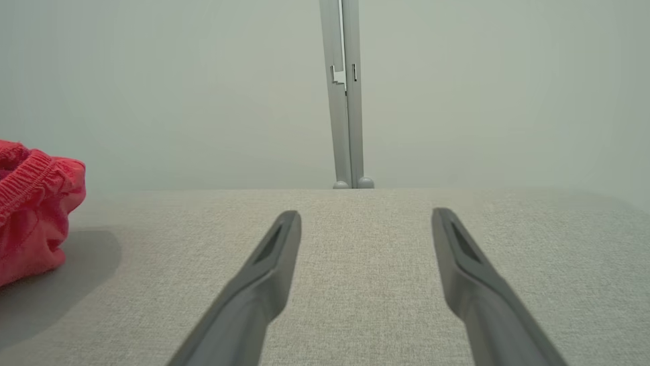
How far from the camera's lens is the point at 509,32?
59.3 centimetres

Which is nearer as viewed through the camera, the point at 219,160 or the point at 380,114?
the point at 380,114

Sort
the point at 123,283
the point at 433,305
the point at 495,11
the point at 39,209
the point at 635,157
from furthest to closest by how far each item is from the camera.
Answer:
the point at 635,157, the point at 495,11, the point at 123,283, the point at 39,209, the point at 433,305

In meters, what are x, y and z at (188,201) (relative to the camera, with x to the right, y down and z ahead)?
(-0.183, 0.025, 0.465)

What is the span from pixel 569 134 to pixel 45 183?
0.83m

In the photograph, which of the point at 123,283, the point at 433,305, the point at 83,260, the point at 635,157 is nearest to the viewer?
the point at 433,305

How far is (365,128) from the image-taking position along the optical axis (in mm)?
720

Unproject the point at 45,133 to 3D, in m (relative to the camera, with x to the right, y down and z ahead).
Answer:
(-0.677, -0.120, 0.847)

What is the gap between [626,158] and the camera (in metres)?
0.65

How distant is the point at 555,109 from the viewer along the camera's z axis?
63.4 centimetres

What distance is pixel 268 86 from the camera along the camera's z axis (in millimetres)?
706

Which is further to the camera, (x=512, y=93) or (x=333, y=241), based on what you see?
(x=512, y=93)

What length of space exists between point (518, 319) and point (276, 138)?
2.346 ft

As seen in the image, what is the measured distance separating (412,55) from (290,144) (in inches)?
12.50

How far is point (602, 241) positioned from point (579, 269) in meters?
0.07

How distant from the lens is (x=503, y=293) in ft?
0.23

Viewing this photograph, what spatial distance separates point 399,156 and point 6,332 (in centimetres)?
65.4

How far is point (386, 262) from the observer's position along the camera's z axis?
30.2cm

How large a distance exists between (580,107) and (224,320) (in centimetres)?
79.5

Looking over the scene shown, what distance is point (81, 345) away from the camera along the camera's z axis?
0.25 meters

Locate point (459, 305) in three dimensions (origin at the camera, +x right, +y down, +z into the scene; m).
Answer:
(0.034, 0.031, 0.080)

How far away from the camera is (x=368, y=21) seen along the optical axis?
62.9 centimetres

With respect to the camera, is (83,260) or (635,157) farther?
(635,157)
